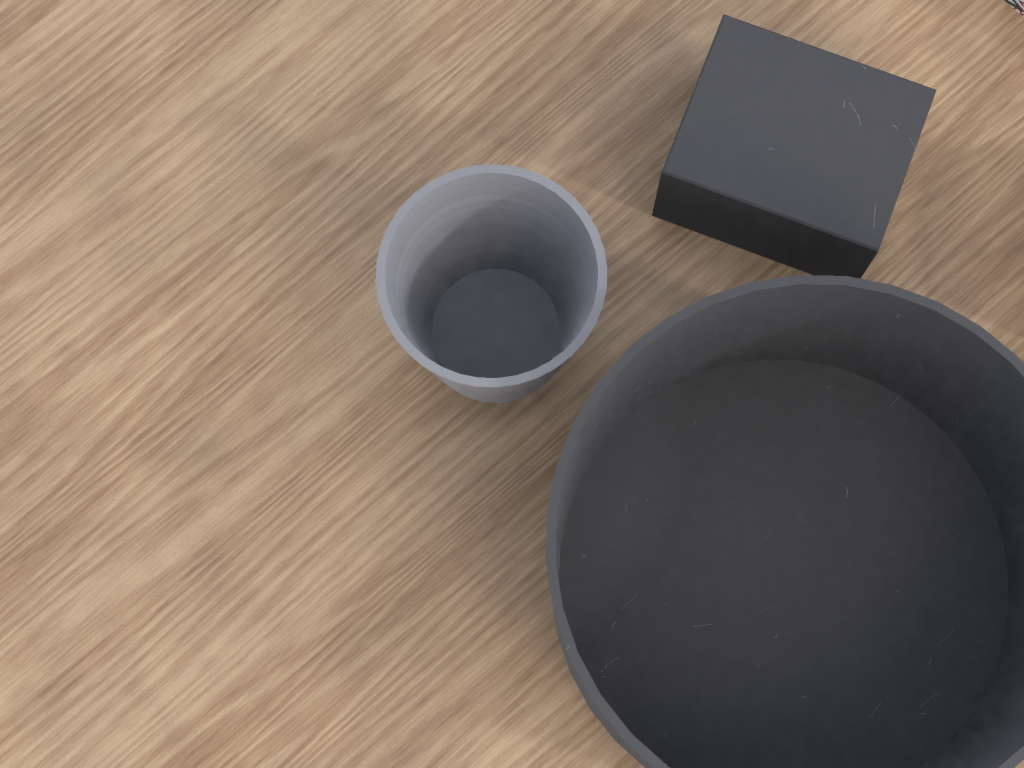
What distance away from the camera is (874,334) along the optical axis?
1.926ft

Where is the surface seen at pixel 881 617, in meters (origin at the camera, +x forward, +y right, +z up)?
(0.615, 0.130, -0.082)

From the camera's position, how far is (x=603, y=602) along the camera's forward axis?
617 millimetres

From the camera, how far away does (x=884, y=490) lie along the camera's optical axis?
625mm

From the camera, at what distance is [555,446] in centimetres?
63.4

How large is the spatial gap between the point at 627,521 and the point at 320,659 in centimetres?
11.9

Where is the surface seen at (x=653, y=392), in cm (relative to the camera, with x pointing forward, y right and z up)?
(62.5, 5.1, -0.3)

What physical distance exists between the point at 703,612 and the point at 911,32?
0.24 metres

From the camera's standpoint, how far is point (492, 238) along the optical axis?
0.62 m

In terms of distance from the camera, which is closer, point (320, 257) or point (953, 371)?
point (953, 371)

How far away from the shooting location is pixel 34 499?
0.63 meters

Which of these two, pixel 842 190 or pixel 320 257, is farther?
pixel 320 257

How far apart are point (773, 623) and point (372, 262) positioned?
19.7cm

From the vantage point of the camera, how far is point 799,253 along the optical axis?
2.065ft

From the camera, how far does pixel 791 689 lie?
610mm

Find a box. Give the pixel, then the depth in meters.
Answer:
[791,151], 0.605 meters

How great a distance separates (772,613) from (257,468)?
0.628 feet
